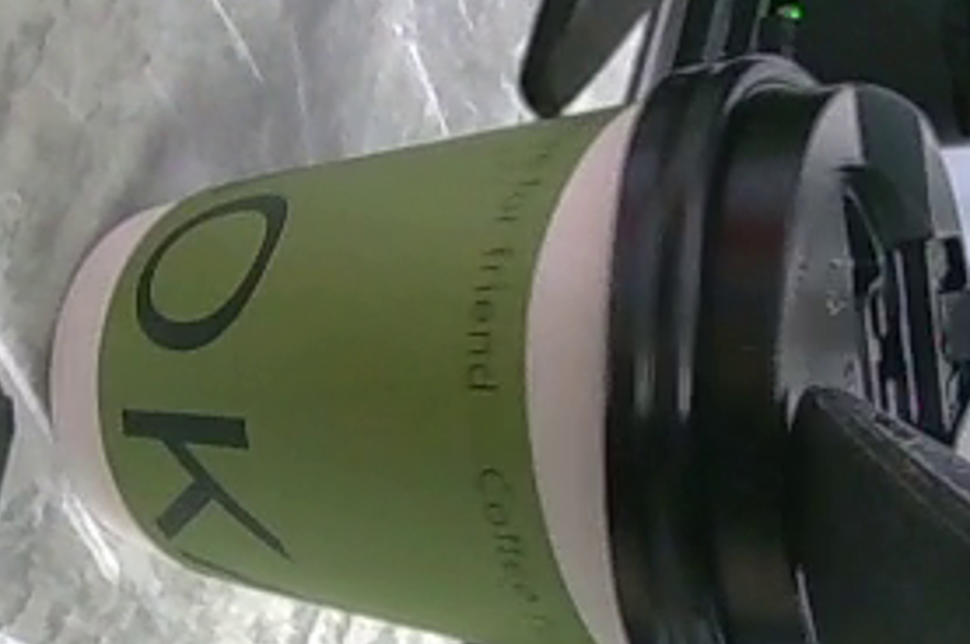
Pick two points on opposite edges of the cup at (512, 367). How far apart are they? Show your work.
Real span ~ 6.7 cm
Edges: (432, 628), (590, 116)
Span in pixels = sqrt((590 - 432)**2 + (628 - 116)**2) = 536 px
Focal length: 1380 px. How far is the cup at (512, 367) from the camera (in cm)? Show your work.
Distance from the camera = focal length * real span / span in pixels = 1380 * 6.7 / 536 = 17.2 cm
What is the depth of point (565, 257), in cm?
15.6
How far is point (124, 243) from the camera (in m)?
0.217
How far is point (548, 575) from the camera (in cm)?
15.6
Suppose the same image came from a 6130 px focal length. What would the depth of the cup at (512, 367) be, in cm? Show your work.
Distance from the camera = focal length * real span / span in pixels = 6130 * 6.7 / 536 = 76.6 cm
